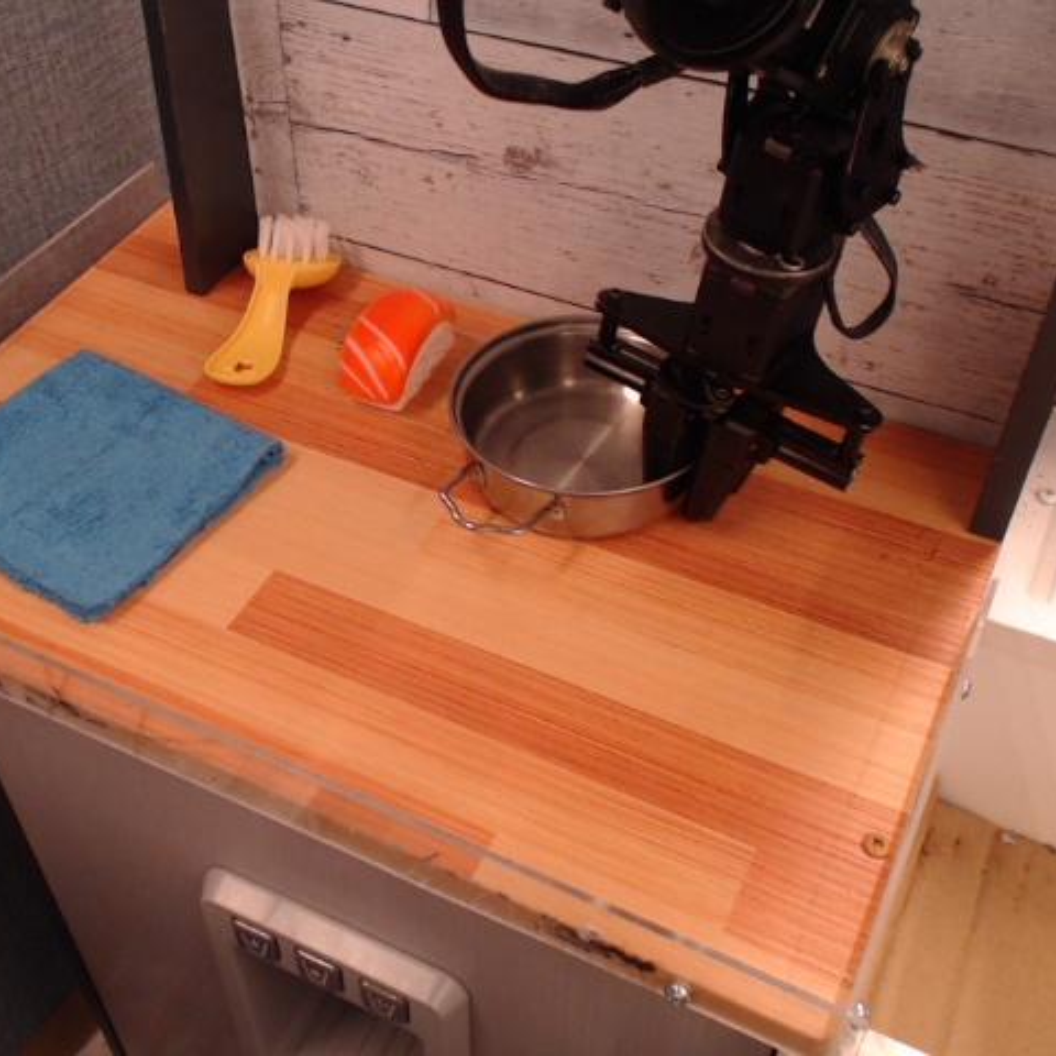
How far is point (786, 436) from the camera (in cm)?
43.9
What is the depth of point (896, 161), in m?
0.389
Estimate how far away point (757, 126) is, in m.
0.383
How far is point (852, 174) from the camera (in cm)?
36.8
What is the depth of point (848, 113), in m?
0.356
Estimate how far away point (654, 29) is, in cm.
30.0
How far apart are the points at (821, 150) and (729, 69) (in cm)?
8.9
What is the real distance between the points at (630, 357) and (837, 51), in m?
0.149
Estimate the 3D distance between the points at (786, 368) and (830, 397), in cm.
1.8
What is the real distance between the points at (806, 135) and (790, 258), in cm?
3.5
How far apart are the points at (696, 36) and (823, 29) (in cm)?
5.3
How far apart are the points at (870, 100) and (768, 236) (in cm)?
5.3
